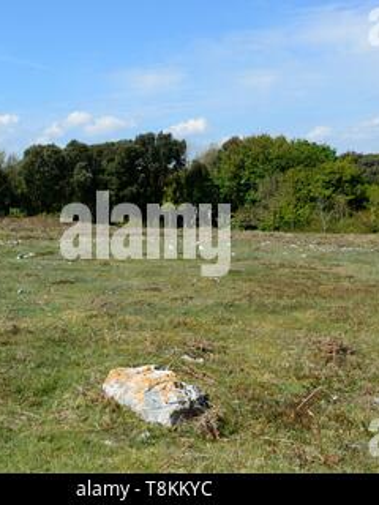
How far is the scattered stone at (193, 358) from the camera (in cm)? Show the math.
Edge pixels: (181, 357), (204, 362)
Actual size: about 36.8 cm
Apparent size = sqrt((204 - 181)^2 + (362 - 357)^2) = 24 px
Focal length: about 690 px
Distance from the camera = focal length * actual size / apparent size = 690 * 36.8 / 24 = 1058.0 cm
